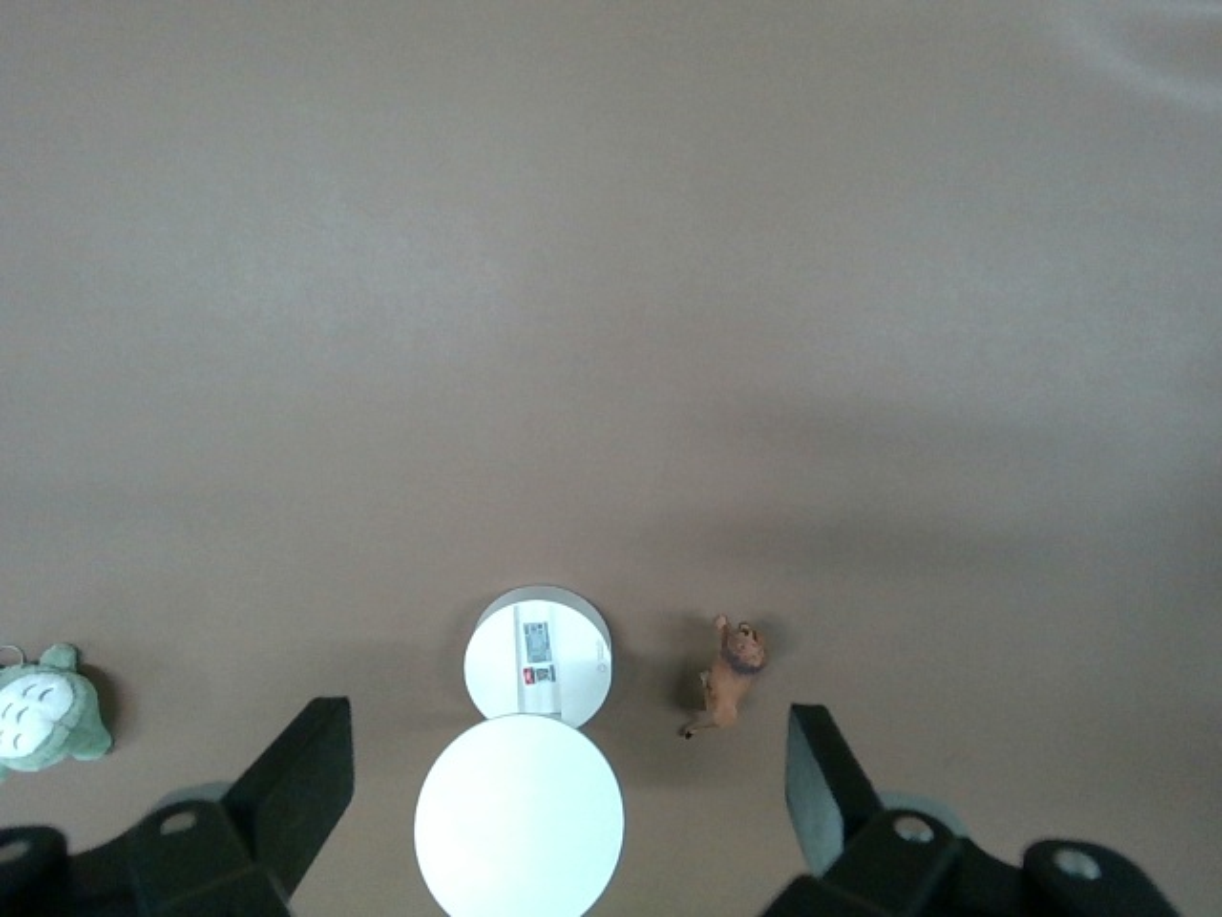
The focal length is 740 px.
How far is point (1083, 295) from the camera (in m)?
0.584
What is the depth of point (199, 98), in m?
0.541
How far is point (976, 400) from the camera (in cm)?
59.6
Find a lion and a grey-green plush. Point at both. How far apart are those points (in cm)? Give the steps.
Lion: at (726, 673), depth: about 57.0 cm
Grey-green plush: at (42, 709), depth: about 56.4 cm
Offset in the image plane: about 52.6 cm
Depth offset = 57.0 - 56.4 = 0.6 cm
Straight-line distance = sqrt(offset in the image plane^2 + depth offset^2) = sqrt(52.6^2 + 0.6^2) = 52.6 cm
